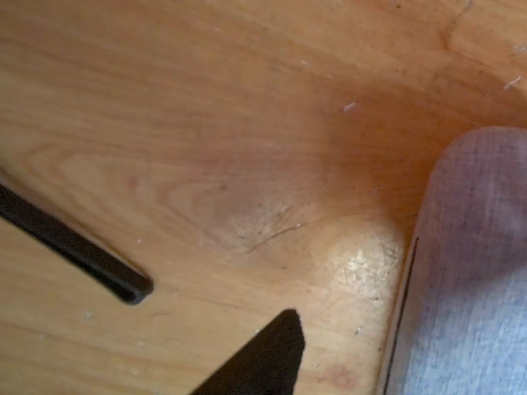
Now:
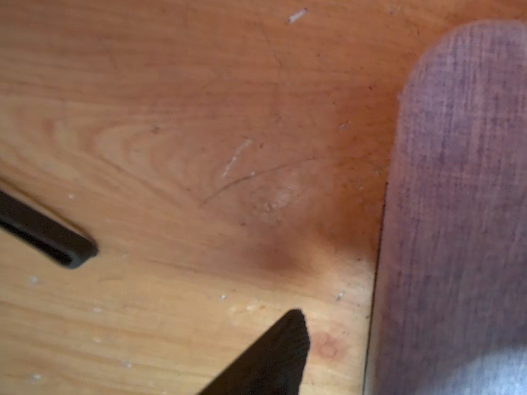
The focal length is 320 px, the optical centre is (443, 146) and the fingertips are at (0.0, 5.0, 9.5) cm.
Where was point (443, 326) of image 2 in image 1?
[455, 351]
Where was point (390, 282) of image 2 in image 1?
[419, 316]
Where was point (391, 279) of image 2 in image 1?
[421, 313]
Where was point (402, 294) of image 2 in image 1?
[428, 324]
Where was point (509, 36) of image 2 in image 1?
[512, 142]
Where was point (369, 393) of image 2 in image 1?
out of view
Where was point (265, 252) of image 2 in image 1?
[299, 292]
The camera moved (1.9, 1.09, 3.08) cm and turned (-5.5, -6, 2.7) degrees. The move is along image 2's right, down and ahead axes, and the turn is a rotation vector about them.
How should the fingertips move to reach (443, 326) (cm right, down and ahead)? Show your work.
Match in image 1: (455, 351)
Lens distortion: small
Corrected for the turn = (455, 351) rotated by (5.5, 6, -2.7) degrees = (496, 310)
Shift in x = 496 − 443 = 53 px
Pixels from centre = 496 − 443 = 53 px
Depth = (focal length × move right − pixels from centre × move ahead) ÷ shift = (320 × 1.9 − 53 × 3.08) ÷ 53 = (608 − 163.24) ÷ 53 = 444.76 ÷ 53 = 8.4 cm
Right of the camera ≈ 0.0 cm
Down from the camera ≈ 4.4 cm
Offset = (right, down, depth) − fingertips = (0.0, 4.4, 8.4) − (0.0, 5.0, 9.5) = (0.0, -0.6, -1.1) cm
Is that point where the fingertips would close? maybe
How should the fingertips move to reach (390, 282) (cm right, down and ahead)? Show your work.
Match in image 1: (419, 316)
Lens distortion: small
Corrected for the turn = (419, 316) rotated by (5.5, 6, -2.7) degrees = (460, 278)
Shift in x = 460 − 390 = 70 px
Pixels from centre = 460 − 443 = 17 px
Depth = (focal length × move right − pixels from centre × move ahead) ÷ shift = (320 × 1.9 − 17 × 3.08) ÷ 70 = (608 − 52.36) ÷ 70 = 555.64 ÷ 70 = 7.9 cm
Right of the camera ≈ -1.3 cm
Down from the camera ≈ 3.2 cm
Offset = (right, down, depth) − fingertips = (-1.3, 3.2, 7.9) − (0.0, 5.0, 9.5) = (-1.3, -1.8, -1.6) cm
Is that point where the fingertips would close? no
